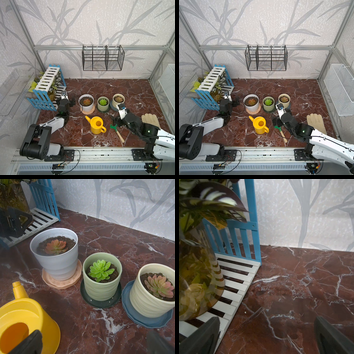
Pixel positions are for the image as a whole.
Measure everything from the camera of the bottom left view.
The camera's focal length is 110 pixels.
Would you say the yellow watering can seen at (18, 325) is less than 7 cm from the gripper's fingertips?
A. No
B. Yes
A
